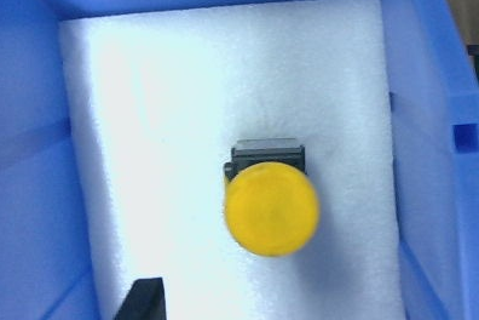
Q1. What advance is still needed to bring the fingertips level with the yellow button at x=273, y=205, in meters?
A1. Close to 0.062 meters.

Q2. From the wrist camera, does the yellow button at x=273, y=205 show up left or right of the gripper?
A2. The answer is left.

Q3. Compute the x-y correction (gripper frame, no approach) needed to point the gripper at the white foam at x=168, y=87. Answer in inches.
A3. Move 3.0 inches left and 1.7 inches up.

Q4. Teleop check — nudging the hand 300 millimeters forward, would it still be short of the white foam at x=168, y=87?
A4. No.

